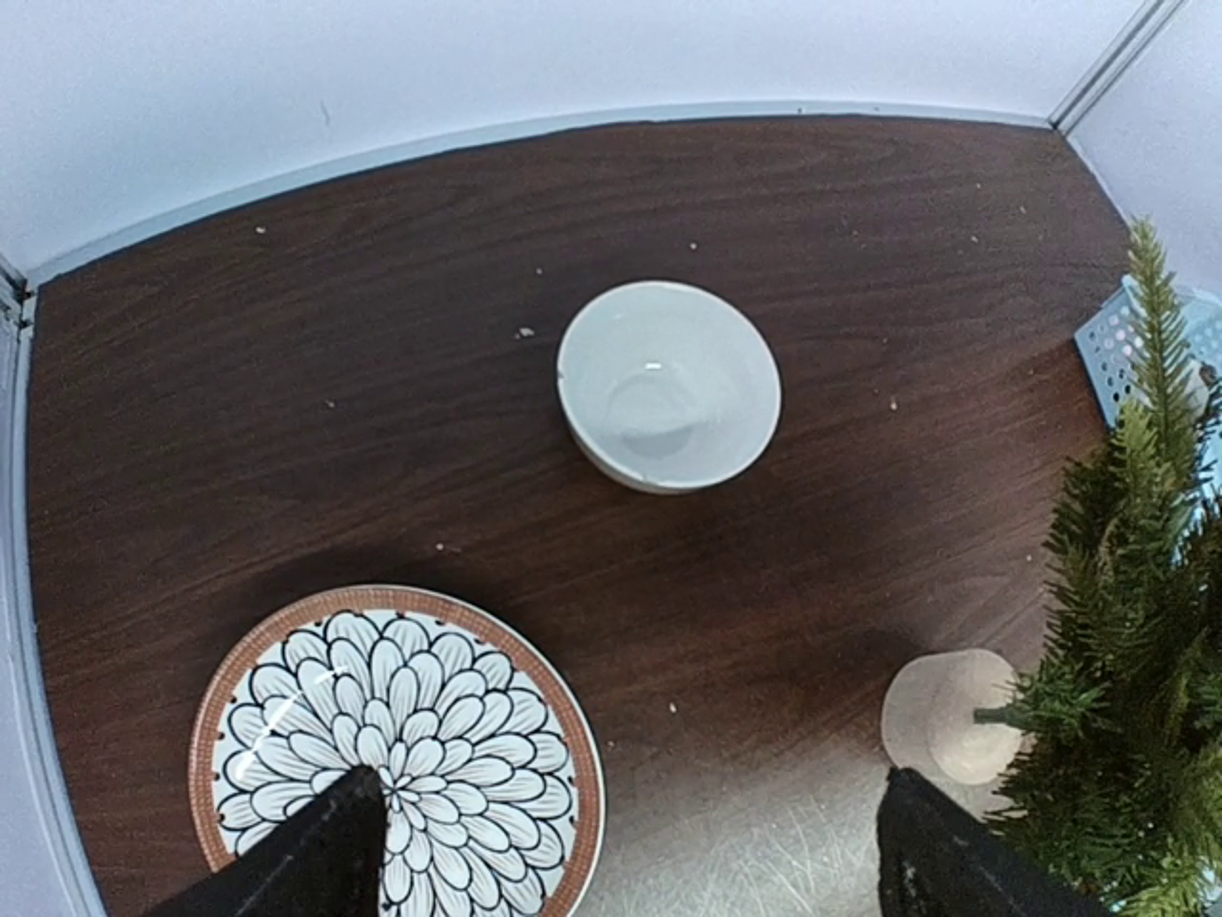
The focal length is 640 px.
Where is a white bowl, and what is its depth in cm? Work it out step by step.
Pixel: (669, 381)
Opposite edges: (558, 386), (779, 386)
Size in the image = 779 − 558 = 221 px
Actual size ≈ 11.6 cm
Depth = focal length × actual size ÷ size in the image = 640 × 11.6 ÷ 221 = 33.6 cm
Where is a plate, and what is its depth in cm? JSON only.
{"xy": [396, 679], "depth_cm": 30.1}
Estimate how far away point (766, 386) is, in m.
0.335
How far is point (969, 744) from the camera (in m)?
0.299
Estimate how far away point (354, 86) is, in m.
0.370
